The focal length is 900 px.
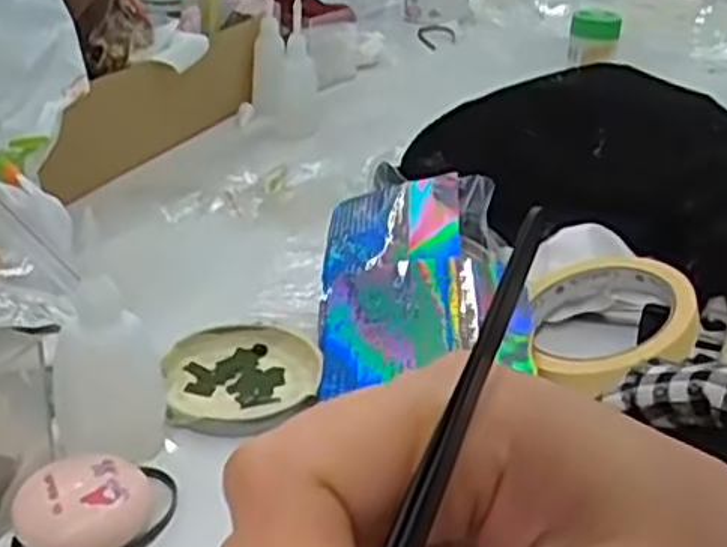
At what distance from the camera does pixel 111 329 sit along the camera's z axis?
37.3cm

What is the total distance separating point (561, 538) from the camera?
15.4cm

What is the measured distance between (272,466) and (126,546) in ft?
0.78

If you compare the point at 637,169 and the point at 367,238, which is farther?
the point at 637,169

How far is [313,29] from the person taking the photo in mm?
869

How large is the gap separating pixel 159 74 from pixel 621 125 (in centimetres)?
33.4

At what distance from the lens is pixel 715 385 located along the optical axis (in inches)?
8.26

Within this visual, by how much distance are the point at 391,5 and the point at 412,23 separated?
3.7 centimetres

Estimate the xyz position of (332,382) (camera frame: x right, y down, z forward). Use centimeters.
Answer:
(-1.4, 5.2, 42.8)

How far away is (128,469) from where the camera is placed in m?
0.36

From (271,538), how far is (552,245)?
0.42 meters

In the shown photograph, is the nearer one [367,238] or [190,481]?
[190,481]

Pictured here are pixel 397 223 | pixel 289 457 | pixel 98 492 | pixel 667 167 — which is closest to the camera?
pixel 289 457

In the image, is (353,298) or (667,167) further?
(667,167)

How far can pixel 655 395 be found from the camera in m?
0.22

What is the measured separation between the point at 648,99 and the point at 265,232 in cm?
27.8

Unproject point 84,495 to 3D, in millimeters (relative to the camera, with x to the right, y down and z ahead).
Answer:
(-103, 82, 341)

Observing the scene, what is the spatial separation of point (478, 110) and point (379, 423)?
547 millimetres

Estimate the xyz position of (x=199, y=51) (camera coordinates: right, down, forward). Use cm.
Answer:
(-12.5, -16.9, 69.4)

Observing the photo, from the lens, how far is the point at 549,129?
2.142 feet

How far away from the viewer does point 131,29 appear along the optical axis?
0.66 metres

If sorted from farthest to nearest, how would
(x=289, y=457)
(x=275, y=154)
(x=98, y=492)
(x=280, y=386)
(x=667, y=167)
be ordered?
(x=275, y=154) → (x=667, y=167) → (x=280, y=386) → (x=98, y=492) → (x=289, y=457)

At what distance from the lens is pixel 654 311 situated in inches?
18.38
